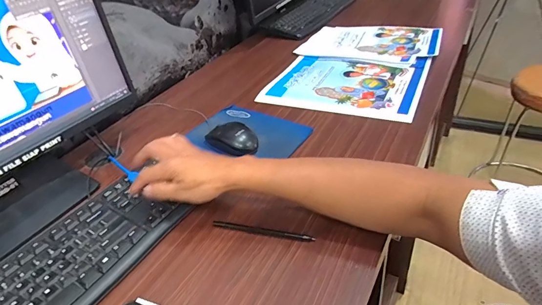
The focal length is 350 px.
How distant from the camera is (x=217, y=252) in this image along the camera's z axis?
43.9cm

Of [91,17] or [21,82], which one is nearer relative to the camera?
[21,82]

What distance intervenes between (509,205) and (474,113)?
6.562ft

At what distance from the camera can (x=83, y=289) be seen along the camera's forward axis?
1.307 feet

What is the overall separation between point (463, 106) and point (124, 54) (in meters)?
1.905

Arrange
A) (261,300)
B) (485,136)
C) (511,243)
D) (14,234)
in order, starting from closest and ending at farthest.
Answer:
(511,243) → (261,300) → (14,234) → (485,136)

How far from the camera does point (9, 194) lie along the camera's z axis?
54.6 cm

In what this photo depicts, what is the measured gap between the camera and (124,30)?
75.0 cm

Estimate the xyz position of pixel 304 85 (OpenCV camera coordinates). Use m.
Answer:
(0.076, -0.151, 0.782)

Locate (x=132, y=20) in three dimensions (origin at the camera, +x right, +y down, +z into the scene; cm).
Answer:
(-30.9, -29.2, 76.7)

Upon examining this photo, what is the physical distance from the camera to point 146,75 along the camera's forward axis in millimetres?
832

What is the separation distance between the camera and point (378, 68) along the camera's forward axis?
819mm

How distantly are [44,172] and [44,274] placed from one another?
9.56 inches

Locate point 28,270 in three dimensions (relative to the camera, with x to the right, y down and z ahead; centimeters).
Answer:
(-29.9, 14.5, 42.4)

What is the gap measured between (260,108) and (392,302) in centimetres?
81.7

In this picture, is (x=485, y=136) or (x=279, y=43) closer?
(x=279, y=43)

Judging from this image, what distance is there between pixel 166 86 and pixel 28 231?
503 millimetres

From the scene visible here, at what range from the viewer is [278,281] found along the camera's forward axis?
39.7 centimetres

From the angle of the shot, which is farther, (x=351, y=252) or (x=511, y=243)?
(x=351, y=252)

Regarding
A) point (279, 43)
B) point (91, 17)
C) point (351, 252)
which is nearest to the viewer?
point (351, 252)

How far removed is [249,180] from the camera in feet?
1.401

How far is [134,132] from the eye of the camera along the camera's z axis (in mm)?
699

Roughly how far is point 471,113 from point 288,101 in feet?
5.649
